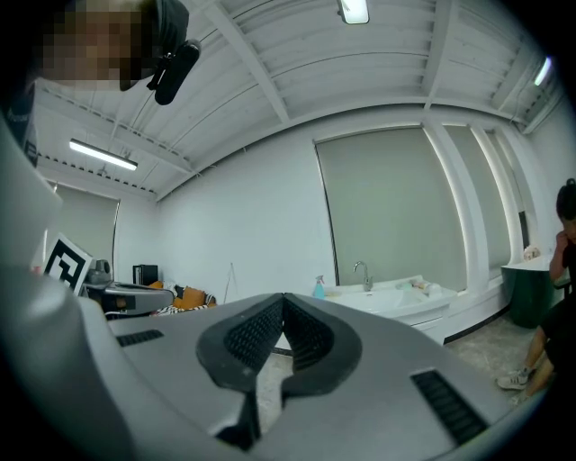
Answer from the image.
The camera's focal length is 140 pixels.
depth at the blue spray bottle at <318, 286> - 1.03 m
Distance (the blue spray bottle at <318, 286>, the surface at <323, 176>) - 1.17 m
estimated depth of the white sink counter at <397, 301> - 0.78 m
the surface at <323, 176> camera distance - 1.48 m
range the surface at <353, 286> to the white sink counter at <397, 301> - 0.38 m
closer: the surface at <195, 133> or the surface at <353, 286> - The surface at <353, 286>
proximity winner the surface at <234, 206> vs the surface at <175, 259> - The surface at <234, 206>
